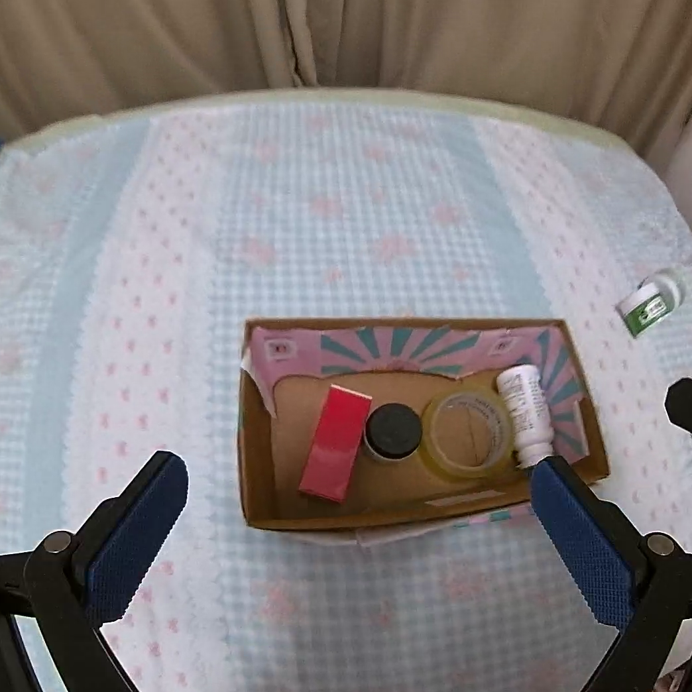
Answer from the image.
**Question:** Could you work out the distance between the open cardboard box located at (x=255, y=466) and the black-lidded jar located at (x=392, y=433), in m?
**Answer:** 0.125 m

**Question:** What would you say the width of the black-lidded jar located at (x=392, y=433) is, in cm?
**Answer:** 5.2 cm

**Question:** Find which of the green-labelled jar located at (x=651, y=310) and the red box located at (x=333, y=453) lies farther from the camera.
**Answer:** the green-labelled jar

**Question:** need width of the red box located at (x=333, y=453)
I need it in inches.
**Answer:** 1.6 in

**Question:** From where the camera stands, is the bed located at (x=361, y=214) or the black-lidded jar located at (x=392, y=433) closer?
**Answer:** the black-lidded jar

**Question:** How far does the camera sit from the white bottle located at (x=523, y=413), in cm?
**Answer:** 38.8 cm

